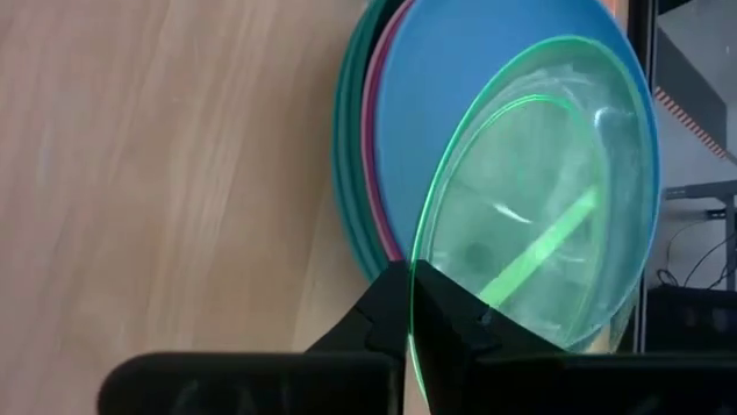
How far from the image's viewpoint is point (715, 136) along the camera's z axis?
262.0cm

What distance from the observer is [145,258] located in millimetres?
164

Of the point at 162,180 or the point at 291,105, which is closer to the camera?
the point at 162,180

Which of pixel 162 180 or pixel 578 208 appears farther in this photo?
pixel 578 208

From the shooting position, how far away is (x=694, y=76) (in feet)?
8.23

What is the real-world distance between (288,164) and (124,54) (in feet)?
0.28

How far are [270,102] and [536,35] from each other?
14.3cm

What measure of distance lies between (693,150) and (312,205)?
3.12 metres

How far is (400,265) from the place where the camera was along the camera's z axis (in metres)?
0.10

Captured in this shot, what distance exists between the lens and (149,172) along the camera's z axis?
16.6 cm

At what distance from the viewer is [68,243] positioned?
0.494 feet

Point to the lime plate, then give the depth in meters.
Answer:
(555, 184), 0.186 meters

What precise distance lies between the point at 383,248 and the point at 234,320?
8.3 centimetres

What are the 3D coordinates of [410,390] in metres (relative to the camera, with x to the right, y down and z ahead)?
(0.026, 0.110, 0.226)

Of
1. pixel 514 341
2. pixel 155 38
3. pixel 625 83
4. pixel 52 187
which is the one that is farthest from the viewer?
pixel 625 83

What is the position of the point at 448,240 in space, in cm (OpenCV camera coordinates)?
(3.3, 1.3, 15.5)

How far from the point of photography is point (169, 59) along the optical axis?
0.17 m

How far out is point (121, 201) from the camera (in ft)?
0.53
